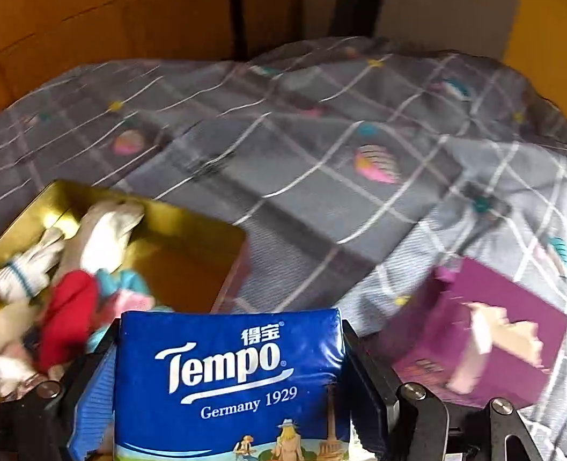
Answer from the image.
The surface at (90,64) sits 72.3cm from the camera.
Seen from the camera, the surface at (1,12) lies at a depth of 44.2cm.
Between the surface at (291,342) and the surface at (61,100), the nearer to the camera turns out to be the surface at (291,342).
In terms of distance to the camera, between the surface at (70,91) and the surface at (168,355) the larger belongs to the surface at (70,91).
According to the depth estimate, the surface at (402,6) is 70.8cm from the camera.
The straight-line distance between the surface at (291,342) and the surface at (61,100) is 79.6cm.
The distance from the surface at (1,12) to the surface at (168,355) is 92.9cm.
